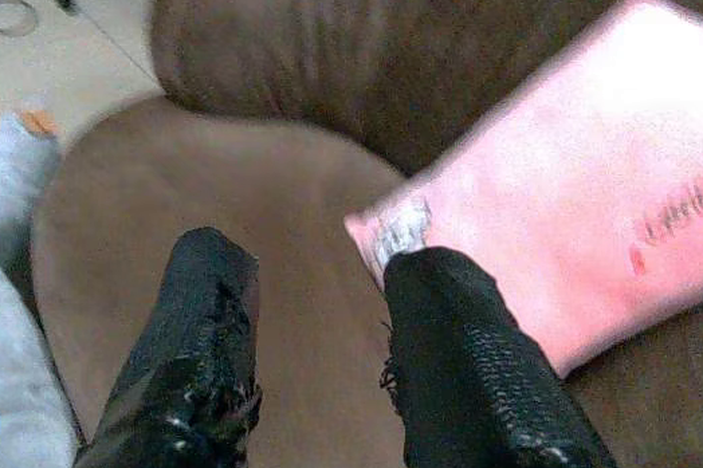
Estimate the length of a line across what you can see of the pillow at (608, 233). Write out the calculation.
True span: about 25.0 cm
Edge pixels: (503, 102), (673, 313)
Apparent span = sqrt((673 - 503)^2 + (313 - 102)^2) = 271 px
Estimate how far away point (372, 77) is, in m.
0.759
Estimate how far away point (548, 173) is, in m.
0.473
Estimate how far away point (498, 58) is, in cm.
65.7
